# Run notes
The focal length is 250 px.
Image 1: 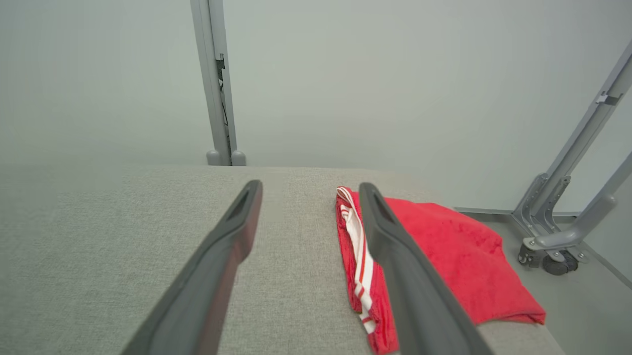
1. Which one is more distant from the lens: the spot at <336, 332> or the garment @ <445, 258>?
Probably the garment @ <445, 258>.
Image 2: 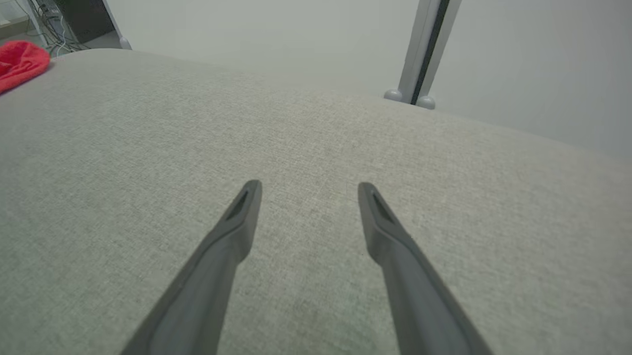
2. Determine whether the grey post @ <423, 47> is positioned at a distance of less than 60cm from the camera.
yes
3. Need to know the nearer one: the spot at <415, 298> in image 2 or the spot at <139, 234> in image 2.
Looks like the spot at <415, 298> in image 2.
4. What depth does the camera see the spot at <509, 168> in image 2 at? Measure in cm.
About 18.7cm.
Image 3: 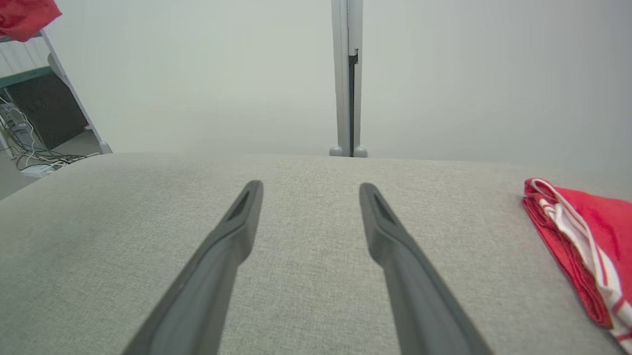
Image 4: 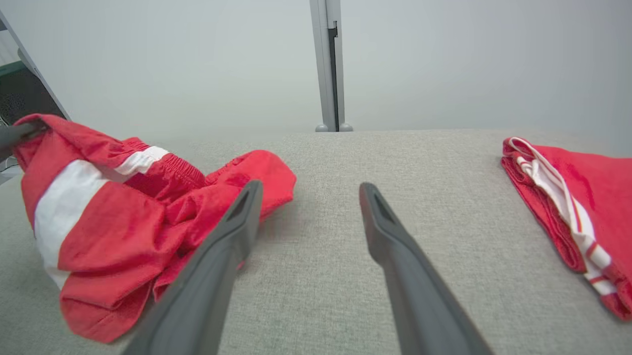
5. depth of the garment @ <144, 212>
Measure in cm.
19.8cm.
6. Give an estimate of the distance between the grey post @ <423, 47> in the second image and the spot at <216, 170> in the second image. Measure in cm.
Approximately 46.5cm.
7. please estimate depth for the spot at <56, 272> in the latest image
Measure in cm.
It's 17.9cm away.
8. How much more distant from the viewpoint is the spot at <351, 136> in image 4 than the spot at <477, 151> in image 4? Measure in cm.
About 7.9cm.
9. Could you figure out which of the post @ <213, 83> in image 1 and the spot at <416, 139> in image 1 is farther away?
The spot at <416, 139> in image 1 is the more distant one.
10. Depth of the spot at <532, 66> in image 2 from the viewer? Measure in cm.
I'd say 39.8cm.
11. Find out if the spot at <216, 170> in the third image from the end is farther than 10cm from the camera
yes
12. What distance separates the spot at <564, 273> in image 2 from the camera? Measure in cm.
Depth: 12.6cm.
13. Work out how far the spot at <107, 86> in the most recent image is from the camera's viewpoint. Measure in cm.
I'd estimate 76.4cm.
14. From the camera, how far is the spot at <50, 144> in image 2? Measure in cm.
About 20.1cm.
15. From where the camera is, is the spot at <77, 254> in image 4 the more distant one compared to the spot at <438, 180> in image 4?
no
